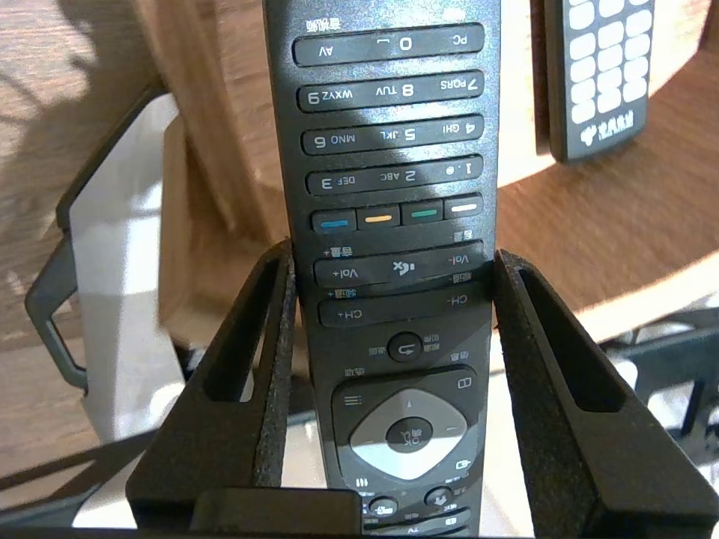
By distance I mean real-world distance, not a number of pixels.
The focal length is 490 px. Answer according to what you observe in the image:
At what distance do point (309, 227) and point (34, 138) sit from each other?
0.679 m

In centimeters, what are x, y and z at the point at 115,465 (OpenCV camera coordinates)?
(-14.2, 11.4, 28.3)

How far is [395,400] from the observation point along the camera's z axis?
113mm

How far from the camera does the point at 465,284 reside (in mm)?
108

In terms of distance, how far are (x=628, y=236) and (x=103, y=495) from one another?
0.299 metres

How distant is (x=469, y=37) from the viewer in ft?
0.303

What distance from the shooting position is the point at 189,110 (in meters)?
0.149

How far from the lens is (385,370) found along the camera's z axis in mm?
111

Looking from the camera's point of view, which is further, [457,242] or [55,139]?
[55,139]

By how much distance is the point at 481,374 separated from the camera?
0.377ft

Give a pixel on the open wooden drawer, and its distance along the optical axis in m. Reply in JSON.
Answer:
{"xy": [702, 173], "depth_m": 0.234}

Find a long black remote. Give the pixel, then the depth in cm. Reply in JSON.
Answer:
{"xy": [395, 149], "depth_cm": 9.7}

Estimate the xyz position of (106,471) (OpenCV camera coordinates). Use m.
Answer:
(-0.145, 0.116, 0.278)

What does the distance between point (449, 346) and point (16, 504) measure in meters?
0.276

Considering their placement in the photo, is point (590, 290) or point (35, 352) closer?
point (590, 290)

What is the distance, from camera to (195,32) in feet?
0.459

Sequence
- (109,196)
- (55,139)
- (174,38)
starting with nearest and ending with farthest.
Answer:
(174,38), (109,196), (55,139)

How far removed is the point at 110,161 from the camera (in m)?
0.437

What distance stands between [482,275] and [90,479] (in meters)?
0.270
